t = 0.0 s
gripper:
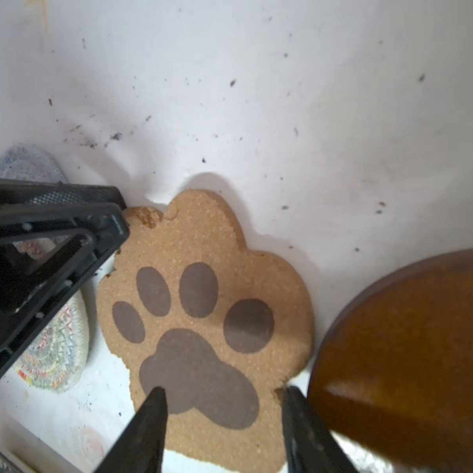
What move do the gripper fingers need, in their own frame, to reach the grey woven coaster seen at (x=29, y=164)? 0.120 meters left, then 0.058 meters up, then 0.111 meters forward.
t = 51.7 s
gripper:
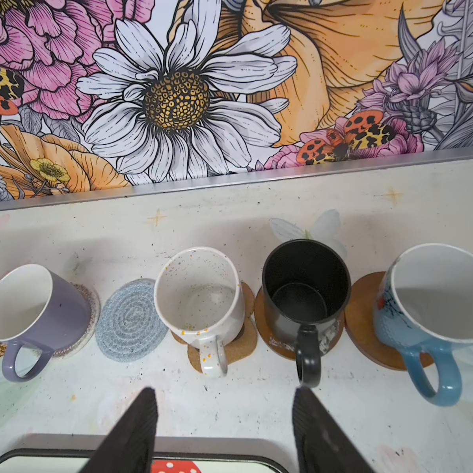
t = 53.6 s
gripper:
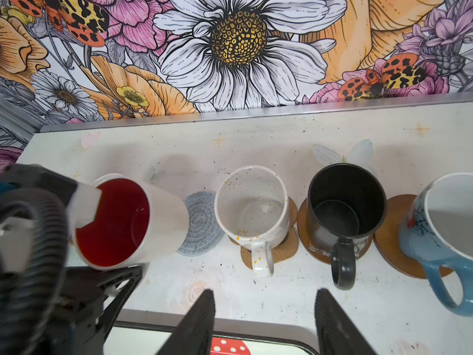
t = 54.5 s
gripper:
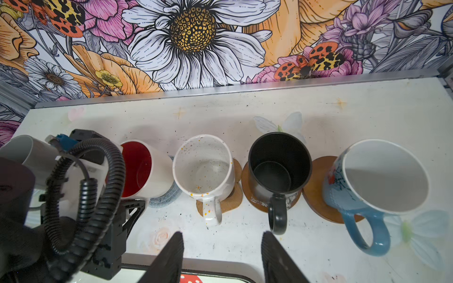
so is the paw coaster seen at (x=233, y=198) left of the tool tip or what No.
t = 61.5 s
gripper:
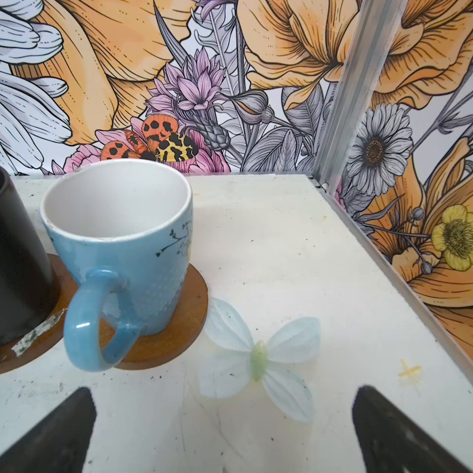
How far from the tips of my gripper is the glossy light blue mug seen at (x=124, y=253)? About 0.077 meters.
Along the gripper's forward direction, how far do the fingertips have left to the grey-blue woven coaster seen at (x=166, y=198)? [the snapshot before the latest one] About 0.182 meters.
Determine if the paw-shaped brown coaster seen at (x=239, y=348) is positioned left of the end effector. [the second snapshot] No.
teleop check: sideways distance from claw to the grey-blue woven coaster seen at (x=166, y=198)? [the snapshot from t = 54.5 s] 0.108 meters left.
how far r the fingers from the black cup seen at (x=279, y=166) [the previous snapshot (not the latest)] About 0.228 meters.
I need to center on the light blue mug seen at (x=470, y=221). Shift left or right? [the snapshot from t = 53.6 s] Right.
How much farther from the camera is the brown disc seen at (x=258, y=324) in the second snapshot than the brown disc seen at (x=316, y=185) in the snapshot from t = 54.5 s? 0.054 meters.
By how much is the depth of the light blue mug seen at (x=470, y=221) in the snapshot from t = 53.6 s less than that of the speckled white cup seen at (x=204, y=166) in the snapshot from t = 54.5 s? 0.097 meters.
